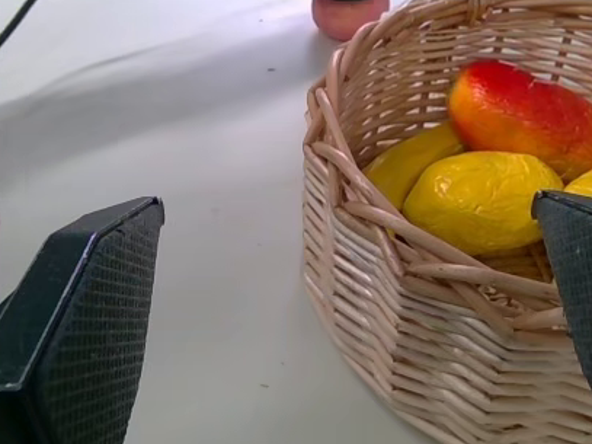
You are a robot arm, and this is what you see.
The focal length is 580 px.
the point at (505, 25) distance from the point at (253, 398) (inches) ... 8
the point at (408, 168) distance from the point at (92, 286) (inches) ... 9
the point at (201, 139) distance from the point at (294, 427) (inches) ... 8
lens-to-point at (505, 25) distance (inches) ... 11
